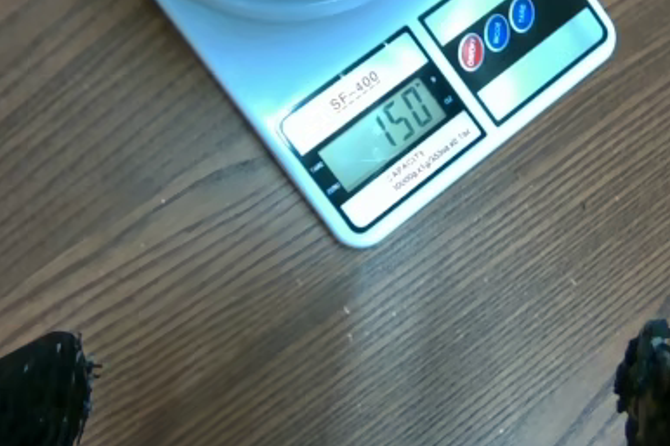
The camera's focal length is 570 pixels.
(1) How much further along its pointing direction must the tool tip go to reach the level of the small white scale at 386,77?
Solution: 0.149m
